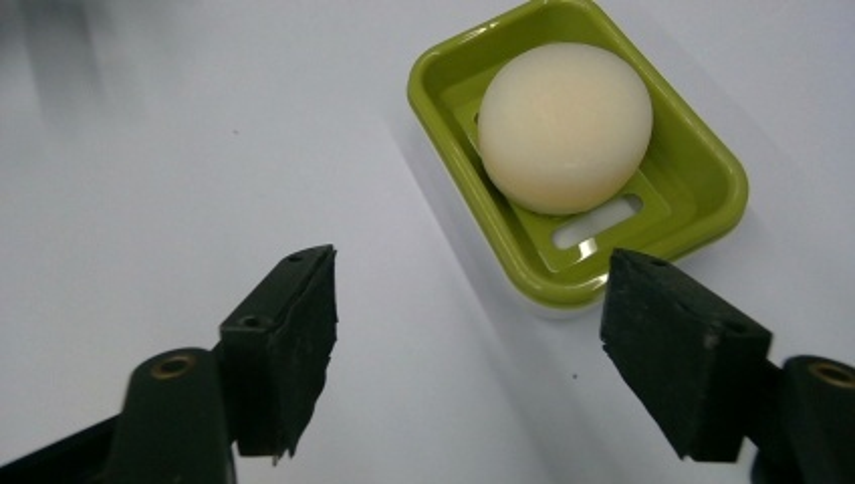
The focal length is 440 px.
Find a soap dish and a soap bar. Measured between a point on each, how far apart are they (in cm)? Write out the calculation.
Soap dish: pixel (716, 192), depth ≈ 16.4 cm
Soap bar: pixel (565, 128), depth ≈ 16.2 cm
Difference in the image plane ≈ 6.2 cm
Depth difference = 16.4 - 16.2 = 0.2 cm
Total distance = sqrt(difference in the image plane^2 + depth difference^2) = sqrt(6.2^2 + 0.2^2) = 6.2 cm
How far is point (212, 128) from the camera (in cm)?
24.9
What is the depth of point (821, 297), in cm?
17.1
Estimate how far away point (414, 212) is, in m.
0.210
